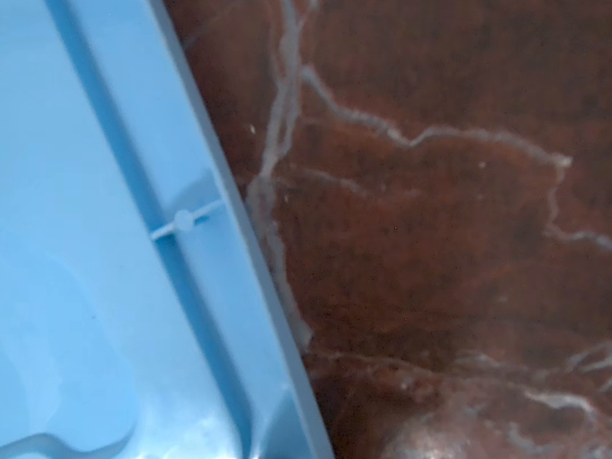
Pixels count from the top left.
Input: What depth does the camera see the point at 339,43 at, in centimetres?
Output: 8 cm
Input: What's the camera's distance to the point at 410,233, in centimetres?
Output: 9 cm
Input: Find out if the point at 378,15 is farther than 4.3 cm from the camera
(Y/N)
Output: Y
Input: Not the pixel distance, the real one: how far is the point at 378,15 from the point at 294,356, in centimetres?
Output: 7 cm
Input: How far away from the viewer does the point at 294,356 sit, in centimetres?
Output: 9 cm
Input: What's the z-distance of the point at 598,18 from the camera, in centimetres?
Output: 8 cm
